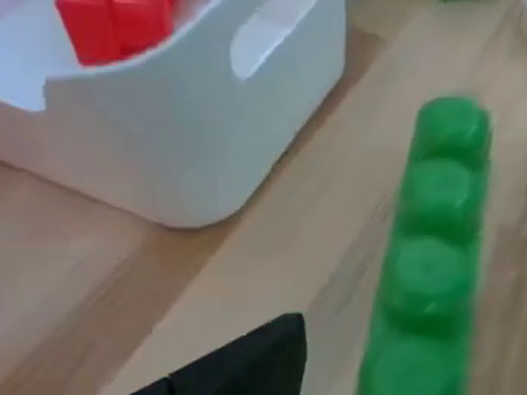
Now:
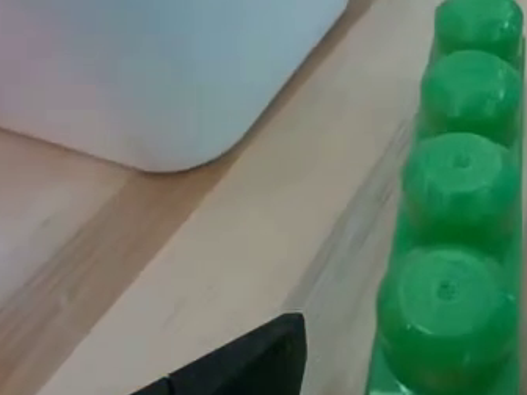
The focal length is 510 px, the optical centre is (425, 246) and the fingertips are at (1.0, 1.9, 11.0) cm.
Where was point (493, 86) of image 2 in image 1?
[458, 194]
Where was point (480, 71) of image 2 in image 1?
[449, 180]
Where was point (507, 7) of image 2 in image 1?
[474, 119]
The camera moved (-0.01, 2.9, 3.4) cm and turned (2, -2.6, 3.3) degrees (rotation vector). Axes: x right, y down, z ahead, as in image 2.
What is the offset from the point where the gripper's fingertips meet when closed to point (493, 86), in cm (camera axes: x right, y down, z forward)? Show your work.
In image 1: (458, 194)
Lens distortion: small
Without the rotation = (458, 194) rotated by (-2, 2.6, -3.3) degrees = (479, 209)
Shift in y = 209 - 86 = 123 px
Pixels from centre = 209 - 246 = -37 px
Depth = (focal length * move down - pixels from centre * move ahead) / shift = (510 * 2.9 - (-37) * 3.4) / 123 = (1479 - (-125.8)) / 123 = 1604.8 / 123 = 13.0 cm
Right of the camera = (x - centre x) * depth / focal length = (493 - 425) * 13.0 / 510 = 1.7 cm
Down from the camera = (y - centre y) * depth / focal length = (86 - 246) * 13.0 / 510 = -4.1 cm
Offset = (right, down, depth) - fingertips = (1.7, -4.1, 13.0) - (1.0, 1.9, 11.0) = (0.7, -6.0, 2.0) cm
Would the fingertips close on that exact spot? no
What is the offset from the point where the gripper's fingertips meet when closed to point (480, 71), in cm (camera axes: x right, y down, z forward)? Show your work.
In image 1: (449, 180)
Lens distortion: small
Without the rotation = (449, 180) rotated by (-2, 2.6, -3.3) degrees = (469, 196)
Shift in y = 196 - 71 = 125 px
Pixels from centre = 196 - 246 = -50 px
Depth = (focal length * move down - pixels from centre * move ahead) / shift = (510 * 2.9 - (-50) * 3.4) / 125 = (1479 - (-170)) / 125 = 1649 / 125 = 13.2 cm
Right of the camera = (x - centre x) * depth / focal length = (480 - 425) * 13.2 / 510 = 1.4 cm
Down from the camera = (y - centre y) * depth / focal length = (71 - 246) * 13.2 / 510 = -4.5 cm
Offset = (right, down, depth) - fingertips = (1.4, -4.5, 13.2) - (1.0, 1.9, 11.0) = (0.4, -6.4, 2.2) cm
Would the fingertips close on that exact spot? no
